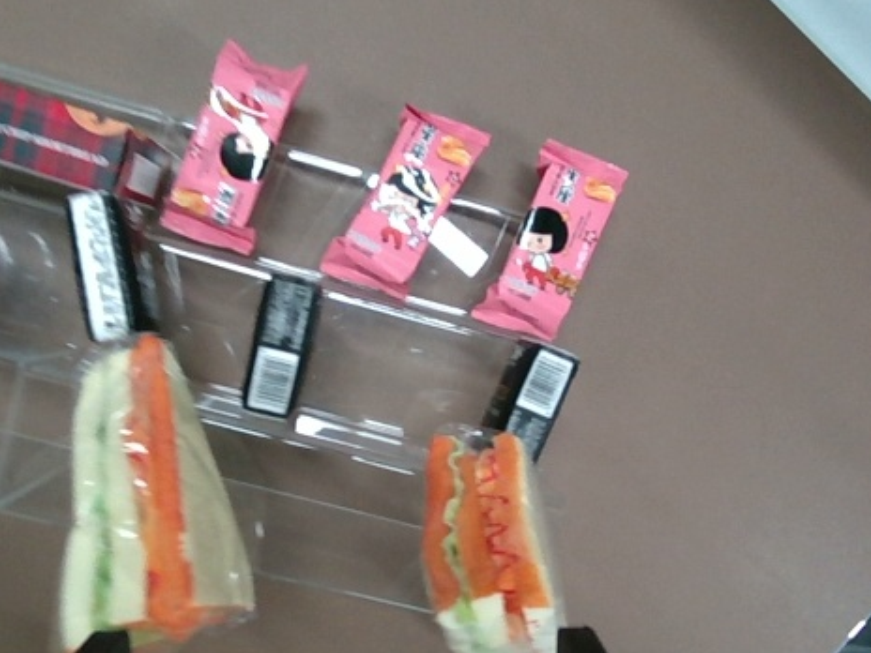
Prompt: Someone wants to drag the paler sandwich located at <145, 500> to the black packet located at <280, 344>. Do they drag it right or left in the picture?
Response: right

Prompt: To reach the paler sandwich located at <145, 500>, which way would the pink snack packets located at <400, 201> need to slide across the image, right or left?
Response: left

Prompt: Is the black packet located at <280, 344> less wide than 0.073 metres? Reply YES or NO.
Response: YES

